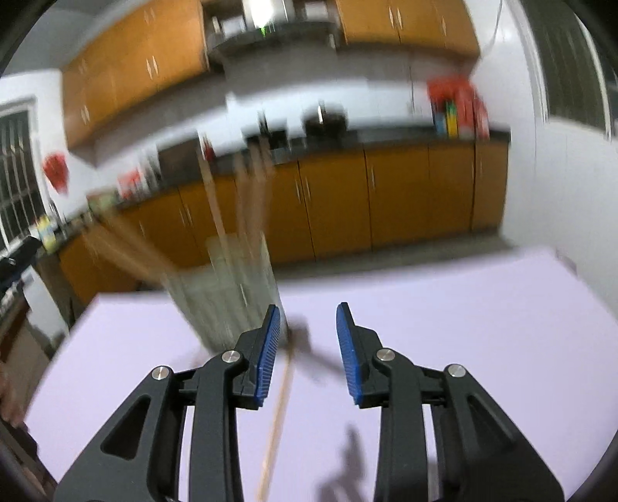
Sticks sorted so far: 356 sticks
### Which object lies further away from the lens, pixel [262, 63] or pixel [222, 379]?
Pixel [262, 63] is the farther one.

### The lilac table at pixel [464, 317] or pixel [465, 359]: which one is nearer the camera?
Pixel [465, 359], I think.

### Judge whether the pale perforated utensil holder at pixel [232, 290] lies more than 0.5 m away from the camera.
no

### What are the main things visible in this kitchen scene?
A table, wooden sticks, a holder, cabinets, a counter and a gripper.

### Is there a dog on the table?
No.

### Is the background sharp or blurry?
Somewhat blurry.

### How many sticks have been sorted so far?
So far, 356 sticks have been sorted.

